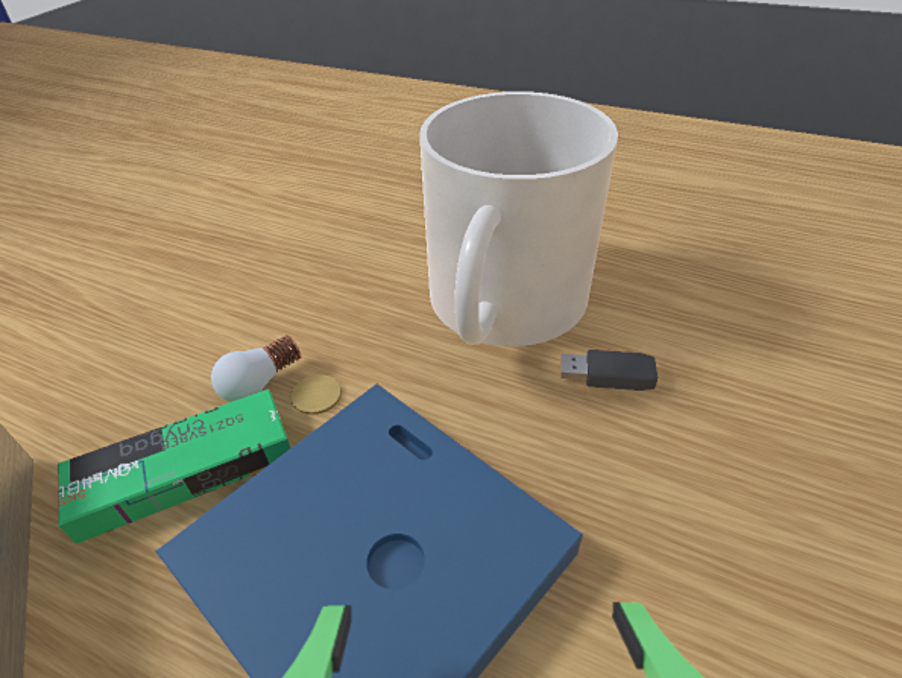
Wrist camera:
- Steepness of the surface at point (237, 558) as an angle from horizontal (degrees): 0
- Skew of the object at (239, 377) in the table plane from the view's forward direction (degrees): 49
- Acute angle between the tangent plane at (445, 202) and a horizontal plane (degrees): 90
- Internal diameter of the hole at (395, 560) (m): 0.020
